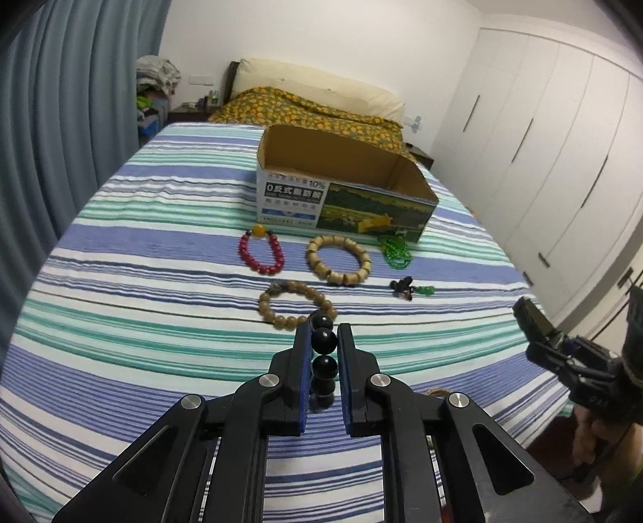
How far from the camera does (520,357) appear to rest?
11.35 inches

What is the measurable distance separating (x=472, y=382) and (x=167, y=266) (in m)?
0.382

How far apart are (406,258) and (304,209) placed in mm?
170

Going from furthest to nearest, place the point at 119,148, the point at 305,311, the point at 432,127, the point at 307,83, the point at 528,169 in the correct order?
the point at 432,127
the point at 307,83
the point at 528,169
the point at 119,148
the point at 305,311

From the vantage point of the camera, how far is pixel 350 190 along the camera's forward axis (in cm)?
33.7

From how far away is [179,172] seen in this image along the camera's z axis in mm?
406

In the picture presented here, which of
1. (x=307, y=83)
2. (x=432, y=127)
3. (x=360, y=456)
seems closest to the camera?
(x=360, y=456)

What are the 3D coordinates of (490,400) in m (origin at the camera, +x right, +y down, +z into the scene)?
(0.204, 0.167, 0.226)

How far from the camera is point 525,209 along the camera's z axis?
1572mm

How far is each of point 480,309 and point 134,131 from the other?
7.179ft

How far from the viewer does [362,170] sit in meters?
0.525

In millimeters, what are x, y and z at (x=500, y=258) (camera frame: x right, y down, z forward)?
(421, -9, 497)

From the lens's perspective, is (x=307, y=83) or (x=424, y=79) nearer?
(x=307, y=83)

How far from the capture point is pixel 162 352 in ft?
0.605

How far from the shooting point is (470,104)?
2.051 m

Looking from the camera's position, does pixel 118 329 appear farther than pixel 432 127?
No

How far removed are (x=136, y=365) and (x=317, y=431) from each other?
165 mm

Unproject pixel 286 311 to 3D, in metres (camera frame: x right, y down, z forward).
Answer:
(-0.036, 0.051, 0.260)

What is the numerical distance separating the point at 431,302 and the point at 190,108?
2.546 m

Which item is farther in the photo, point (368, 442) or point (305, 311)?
point (305, 311)

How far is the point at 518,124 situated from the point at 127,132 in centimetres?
315.5

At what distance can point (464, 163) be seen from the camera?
7.351ft

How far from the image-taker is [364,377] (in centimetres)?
7.8
